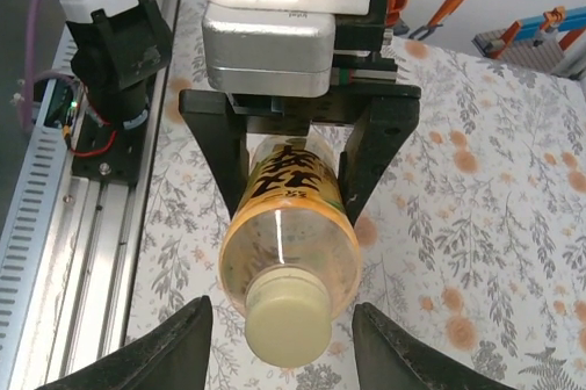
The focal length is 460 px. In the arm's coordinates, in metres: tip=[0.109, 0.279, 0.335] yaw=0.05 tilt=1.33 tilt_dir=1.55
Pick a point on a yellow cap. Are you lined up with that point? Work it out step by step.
Yellow cap: at (288, 301)
Spot straight below the gripper: (281, 311)
Error right in the image ≈ 0.001 m
Error up in the image ≈ 0.003 m
Image right, in the arm's axes = (cos(yaw), sin(yaw)) = (cos(0.05), sin(0.05)) = (0.999, 0.050)
Image up, in the arm's axes = (-sin(yaw), cos(yaw)) = (-0.050, 0.999)
Move = error right * image right + error up * image up = 0.001 * (0.999, 0.050) + 0.003 * (-0.050, 0.999) = (0.001, 0.003) m
New position = tip + move = (0.109, 0.279) + (0.001, 0.003) = (0.110, 0.282) m
Length of the move = sqrt(0.001^2 + 0.003^2) = 0.003 m
Lined up (within 0.02 m)? 0.003 < 0.02, so yes
